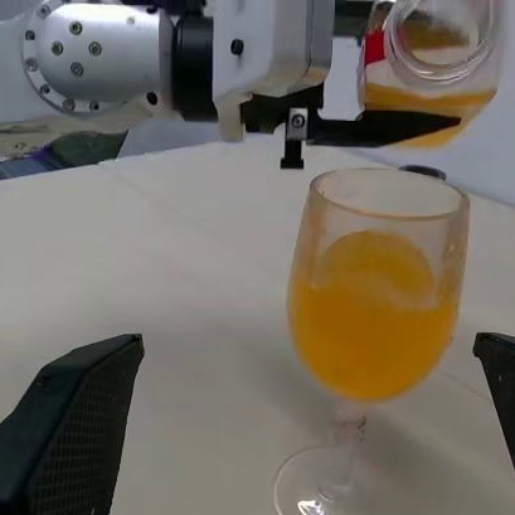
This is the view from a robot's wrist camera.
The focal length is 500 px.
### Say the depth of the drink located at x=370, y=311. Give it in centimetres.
17.2 centimetres

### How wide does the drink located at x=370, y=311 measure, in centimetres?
6.2 centimetres

